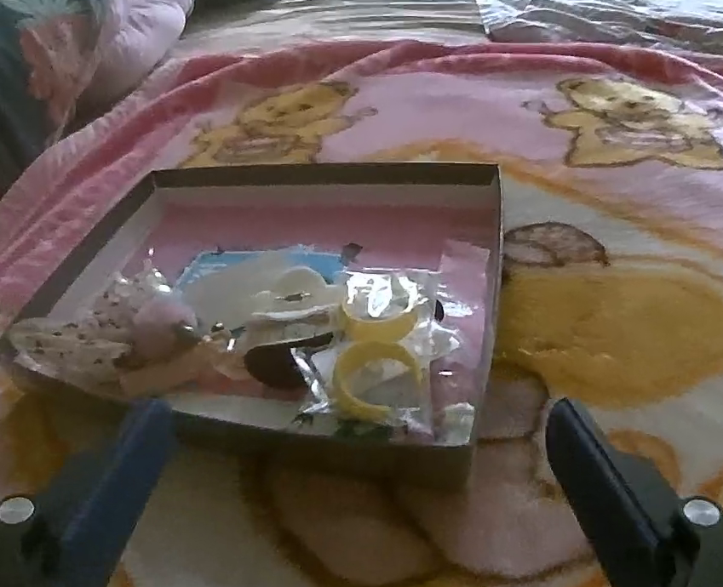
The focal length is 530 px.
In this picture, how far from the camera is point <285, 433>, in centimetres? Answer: 21.7
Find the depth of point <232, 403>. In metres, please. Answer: 0.277
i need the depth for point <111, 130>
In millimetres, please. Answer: 588
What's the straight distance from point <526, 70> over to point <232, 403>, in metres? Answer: 0.502
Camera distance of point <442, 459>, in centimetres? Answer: 20.8
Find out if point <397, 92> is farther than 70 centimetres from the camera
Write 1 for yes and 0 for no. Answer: 0
